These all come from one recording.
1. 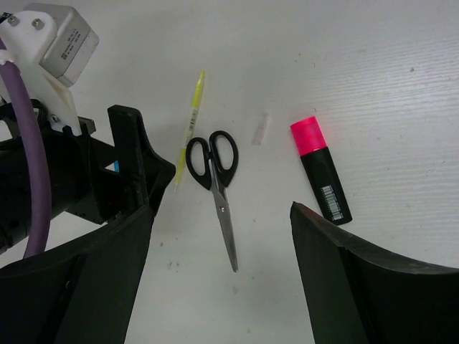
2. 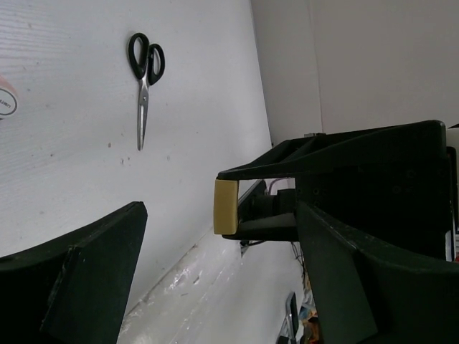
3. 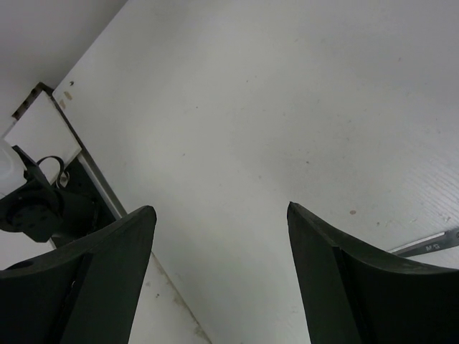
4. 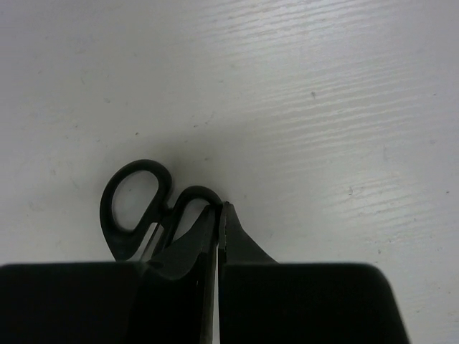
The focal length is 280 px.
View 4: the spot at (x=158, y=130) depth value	0.14 m
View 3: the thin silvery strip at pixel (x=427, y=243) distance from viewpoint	0.25 m
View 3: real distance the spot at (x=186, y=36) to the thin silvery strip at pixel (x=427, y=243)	0.41 m
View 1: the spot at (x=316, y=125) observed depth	0.27 m
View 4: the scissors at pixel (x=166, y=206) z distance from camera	0.15 m
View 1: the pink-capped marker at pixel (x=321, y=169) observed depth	0.26 m
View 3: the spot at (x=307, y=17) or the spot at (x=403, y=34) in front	the spot at (x=403, y=34)
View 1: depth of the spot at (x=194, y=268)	0.34 m
